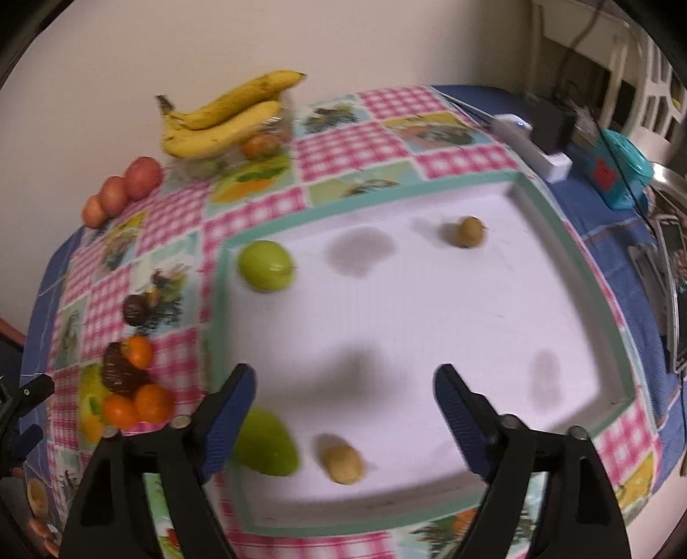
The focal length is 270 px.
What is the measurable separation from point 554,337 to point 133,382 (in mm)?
345

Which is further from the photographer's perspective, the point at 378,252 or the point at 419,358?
the point at 378,252

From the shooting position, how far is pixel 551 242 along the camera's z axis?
0.19m

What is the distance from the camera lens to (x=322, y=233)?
0.23 metres

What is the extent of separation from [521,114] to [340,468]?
53.7 centimetres

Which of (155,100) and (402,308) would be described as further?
(155,100)

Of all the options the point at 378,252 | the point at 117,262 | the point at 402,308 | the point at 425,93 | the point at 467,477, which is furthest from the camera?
the point at 425,93

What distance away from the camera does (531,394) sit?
13.9cm

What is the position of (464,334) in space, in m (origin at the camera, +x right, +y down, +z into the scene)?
(0.085, 0.037, 0.171)

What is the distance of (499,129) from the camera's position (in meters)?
0.27

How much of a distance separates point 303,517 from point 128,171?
536 millimetres

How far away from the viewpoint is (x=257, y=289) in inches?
7.92

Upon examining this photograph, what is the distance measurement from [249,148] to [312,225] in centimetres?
17.9

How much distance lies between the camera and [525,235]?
0.660 ft

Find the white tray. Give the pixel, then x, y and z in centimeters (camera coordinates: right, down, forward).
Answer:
[273, 521], at (-4.8, 16.5, 12.4)

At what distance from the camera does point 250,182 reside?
0.965 ft

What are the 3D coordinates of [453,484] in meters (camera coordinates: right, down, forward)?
(0.071, 0.128, 0.122)

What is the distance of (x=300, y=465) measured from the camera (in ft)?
0.47
